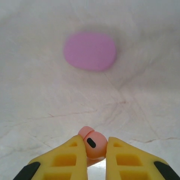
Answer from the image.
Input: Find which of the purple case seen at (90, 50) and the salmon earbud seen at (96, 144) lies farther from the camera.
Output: The purple case is deeper.
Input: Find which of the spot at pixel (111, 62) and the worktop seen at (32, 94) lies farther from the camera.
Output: The worktop seen at (32, 94) is deeper.
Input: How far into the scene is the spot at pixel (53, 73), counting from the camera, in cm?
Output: Close to 19.6cm.
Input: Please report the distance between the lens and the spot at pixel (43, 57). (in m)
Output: Looks like 0.198m.
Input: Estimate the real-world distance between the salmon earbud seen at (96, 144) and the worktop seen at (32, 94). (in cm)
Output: ~15.1cm
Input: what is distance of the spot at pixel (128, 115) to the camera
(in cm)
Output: Looks like 17.5cm.
